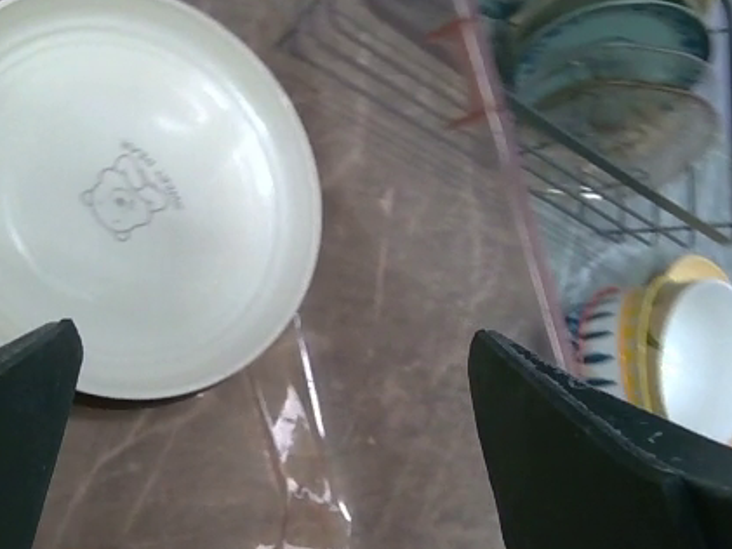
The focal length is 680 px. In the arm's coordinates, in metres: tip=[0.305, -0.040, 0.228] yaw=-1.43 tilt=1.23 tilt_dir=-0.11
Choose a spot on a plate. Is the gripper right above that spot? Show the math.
Plate: pixel (110, 169)
Spot straight below the gripper: (22, 392)
Offset right in the image ≈ 0.020 m
Offset up in the image ≈ 0.107 m
Image right, in the arm's axes = (cos(yaw), sin(yaw)) = (cos(-1.43), sin(-1.43)) = (0.140, -0.990)
Image up, in the arm's axes = (-sin(yaw), cos(yaw)) = (0.990, 0.140)
Move = offset right × image right + offset up × image up = 0.020 × (0.140, -0.990) + 0.107 × (0.990, 0.140) = (0.109, -0.005) m
New position = tip + move = (0.305, -0.040) + (0.109, -0.005) = (0.414, -0.045) m
Distance to move = √(0.109² + (-0.005)²) = 0.109 m
Lined up (within 0.02 m)? 0.109 ≥ 0.02, so no
